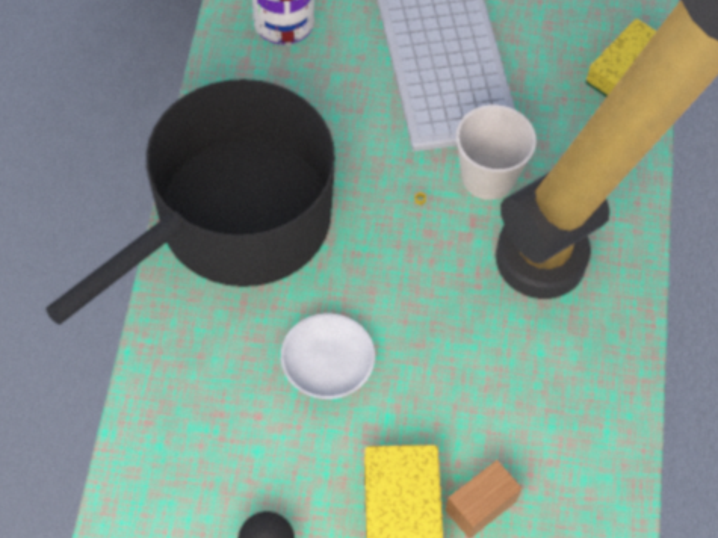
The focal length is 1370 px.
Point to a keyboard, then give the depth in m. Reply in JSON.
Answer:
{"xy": [433, 23], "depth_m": 1.671}

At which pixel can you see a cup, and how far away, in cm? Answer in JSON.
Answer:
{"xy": [493, 148], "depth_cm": 158.9}

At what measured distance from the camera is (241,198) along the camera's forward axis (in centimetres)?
156.0

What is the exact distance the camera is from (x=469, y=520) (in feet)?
4.410

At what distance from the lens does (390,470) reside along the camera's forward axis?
1371mm

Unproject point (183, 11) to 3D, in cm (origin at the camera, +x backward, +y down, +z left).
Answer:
(-277.8, -51.9, 35.3)

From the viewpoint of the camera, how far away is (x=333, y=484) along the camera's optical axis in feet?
4.607

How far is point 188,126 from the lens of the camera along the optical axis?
1.533 m

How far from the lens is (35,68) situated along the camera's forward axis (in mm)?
2701

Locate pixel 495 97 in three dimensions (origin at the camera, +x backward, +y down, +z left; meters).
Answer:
(-1.621, -0.203, -0.161)

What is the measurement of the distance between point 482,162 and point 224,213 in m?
0.305

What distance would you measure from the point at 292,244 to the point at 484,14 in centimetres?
42.9

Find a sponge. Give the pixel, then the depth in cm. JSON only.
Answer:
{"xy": [402, 505], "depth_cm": 135.4}

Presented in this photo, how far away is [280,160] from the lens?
1586 millimetres

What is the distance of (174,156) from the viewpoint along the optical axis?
1.549 meters
